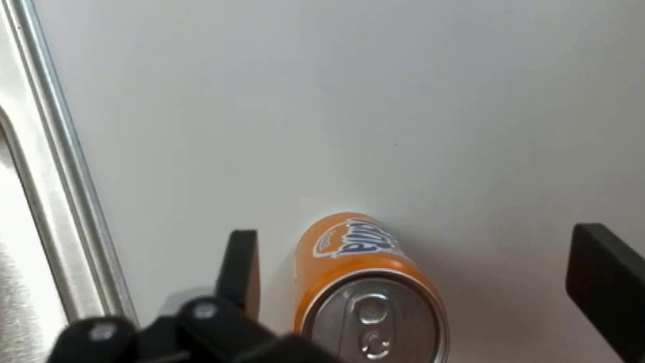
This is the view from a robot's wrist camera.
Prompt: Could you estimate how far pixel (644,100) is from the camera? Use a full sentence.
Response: From where the picture was taken, pixel (644,100) is about 0.313 meters away.

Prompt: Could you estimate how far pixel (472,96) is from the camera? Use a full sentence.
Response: From where the picture was taken, pixel (472,96) is about 0.306 meters away.

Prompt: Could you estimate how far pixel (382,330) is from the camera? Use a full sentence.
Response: From where the picture was taken, pixel (382,330) is about 0.211 meters away.

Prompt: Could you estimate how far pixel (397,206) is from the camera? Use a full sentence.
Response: From where the picture was taken, pixel (397,206) is about 0.311 meters away.

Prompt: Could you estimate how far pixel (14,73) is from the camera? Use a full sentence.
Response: From where the picture was taken, pixel (14,73) is about 0.281 meters away.

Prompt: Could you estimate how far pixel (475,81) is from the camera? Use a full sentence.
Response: From where the picture was taken, pixel (475,81) is about 0.305 meters away.

